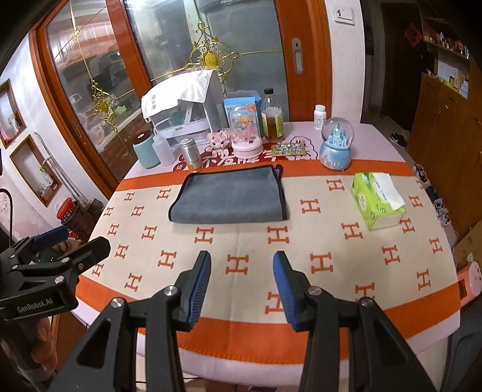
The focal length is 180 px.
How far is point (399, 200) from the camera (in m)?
0.307
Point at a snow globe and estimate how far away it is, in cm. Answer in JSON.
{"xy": [337, 131], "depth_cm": 43.2}
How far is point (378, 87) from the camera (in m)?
2.071
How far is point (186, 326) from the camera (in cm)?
6.3
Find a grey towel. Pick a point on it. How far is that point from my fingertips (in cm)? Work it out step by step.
Where the fingertips would meet: at (243, 258), depth ≈ 12.9 cm
Grey towel: at (250, 195), depth ≈ 47.4 cm
Forward = object depth - fingertip depth = 47.4 - 12.9 = 34.5 cm
Right of the fingertips ≈ 2.1 cm
Down from the fingertips ≈ -6.8 cm
Total distance = sqrt(forward^2 + right^2 + down^2) = sqrt(34.5^2 + 2.1^2 + (-6.8)^2) = 35.2 cm
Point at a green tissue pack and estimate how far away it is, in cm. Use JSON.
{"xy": [380, 204], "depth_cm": 32.2}
